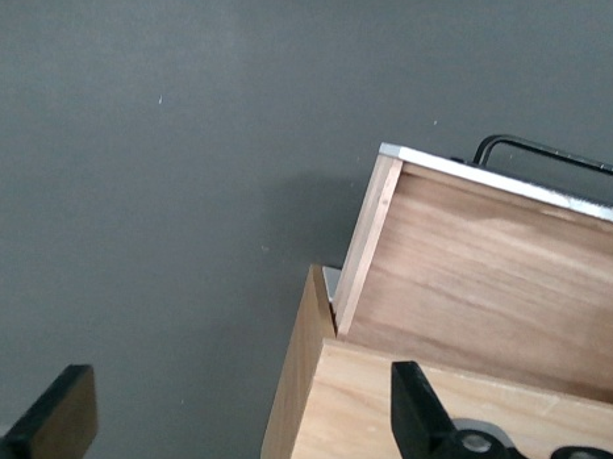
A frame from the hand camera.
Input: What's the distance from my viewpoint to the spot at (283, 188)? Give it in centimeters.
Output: 58 cm.
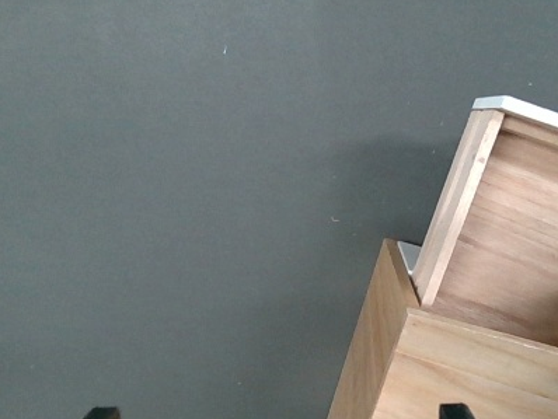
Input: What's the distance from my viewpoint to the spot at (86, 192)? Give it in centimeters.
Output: 60 cm.
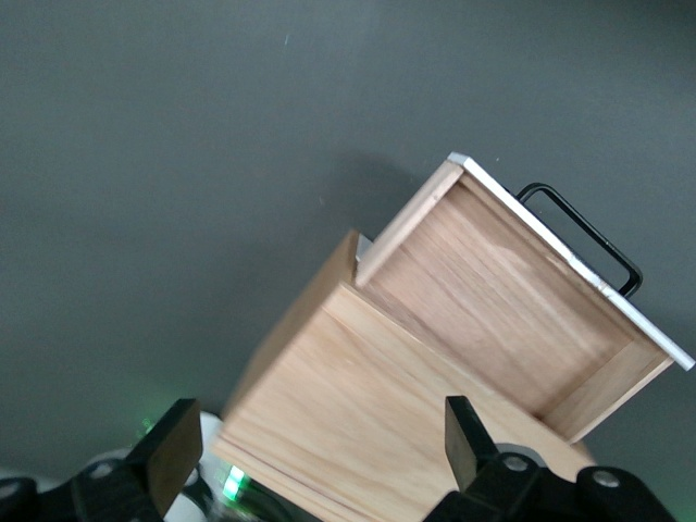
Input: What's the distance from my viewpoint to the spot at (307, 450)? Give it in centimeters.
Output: 46 cm.
